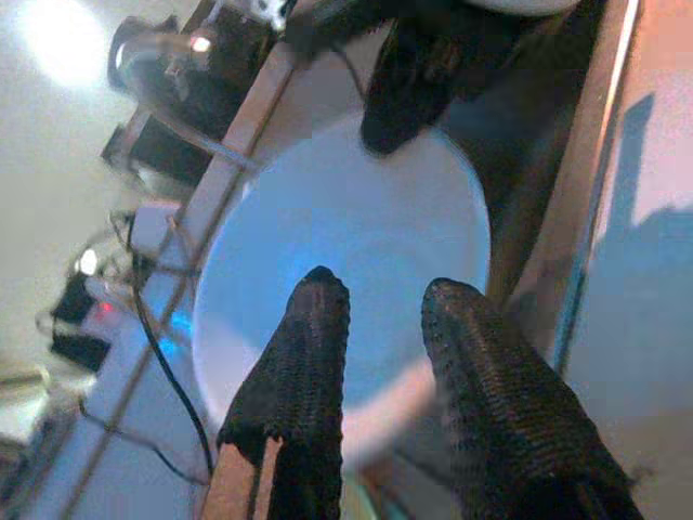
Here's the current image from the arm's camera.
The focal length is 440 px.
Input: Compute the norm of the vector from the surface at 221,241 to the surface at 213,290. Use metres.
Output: Straight line: 0.028 metres.
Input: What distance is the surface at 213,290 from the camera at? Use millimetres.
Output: Looks like 241 millimetres.
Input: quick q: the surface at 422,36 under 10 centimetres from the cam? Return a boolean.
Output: False
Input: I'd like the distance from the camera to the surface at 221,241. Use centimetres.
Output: 24.3 centimetres or so.
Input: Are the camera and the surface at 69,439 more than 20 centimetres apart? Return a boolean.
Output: True
